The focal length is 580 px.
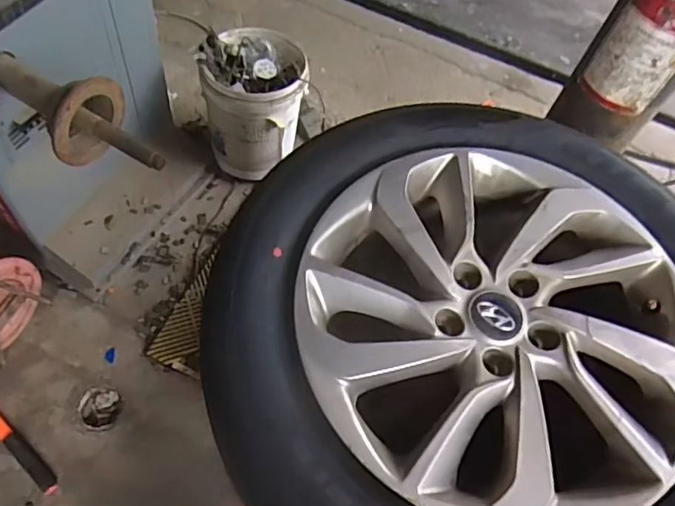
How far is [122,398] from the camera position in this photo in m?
1.454

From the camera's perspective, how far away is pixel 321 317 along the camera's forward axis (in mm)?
667

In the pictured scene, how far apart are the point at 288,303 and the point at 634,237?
43.6cm

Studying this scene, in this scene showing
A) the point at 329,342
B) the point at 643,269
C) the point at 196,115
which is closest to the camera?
the point at 329,342

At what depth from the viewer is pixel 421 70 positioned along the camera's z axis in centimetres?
216.3

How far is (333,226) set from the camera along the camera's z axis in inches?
27.98

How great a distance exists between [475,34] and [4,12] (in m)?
1.903

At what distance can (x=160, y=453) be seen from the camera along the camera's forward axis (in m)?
1.447

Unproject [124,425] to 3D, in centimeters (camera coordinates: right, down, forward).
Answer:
(-53.4, 43.3, 142.2)

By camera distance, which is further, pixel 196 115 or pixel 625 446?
pixel 196 115

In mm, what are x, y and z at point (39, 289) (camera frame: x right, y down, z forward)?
(-784, 96, 1479)

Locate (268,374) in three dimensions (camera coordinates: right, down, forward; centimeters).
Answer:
(-7.3, 12.7, 60.3)

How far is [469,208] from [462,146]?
98 millimetres

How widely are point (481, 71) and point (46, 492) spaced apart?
1.999 m

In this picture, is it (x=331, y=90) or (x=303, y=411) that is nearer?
(x=303, y=411)

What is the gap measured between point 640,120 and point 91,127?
990 mm

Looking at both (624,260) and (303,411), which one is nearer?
(303,411)

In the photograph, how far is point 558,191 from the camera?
0.781 m

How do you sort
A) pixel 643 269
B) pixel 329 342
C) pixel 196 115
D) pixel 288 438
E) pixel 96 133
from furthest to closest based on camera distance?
pixel 196 115 → pixel 96 133 → pixel 643 269 → pixel 329 342 → pixel 288 438

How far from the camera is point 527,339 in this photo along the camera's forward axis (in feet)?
2.199

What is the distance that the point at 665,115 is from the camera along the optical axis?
2351 millimetres

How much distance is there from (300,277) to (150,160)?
52.2cm

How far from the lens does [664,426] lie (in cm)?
64.0
